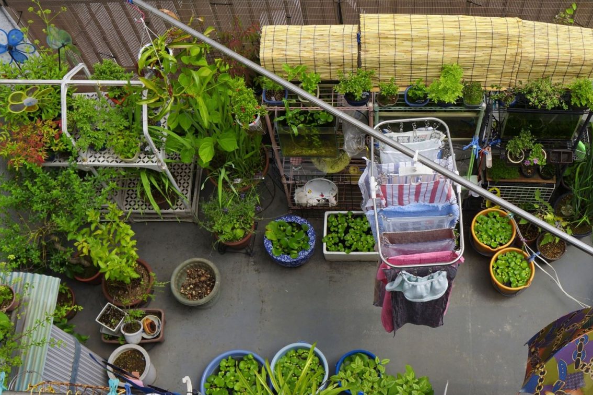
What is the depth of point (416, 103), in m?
4.301
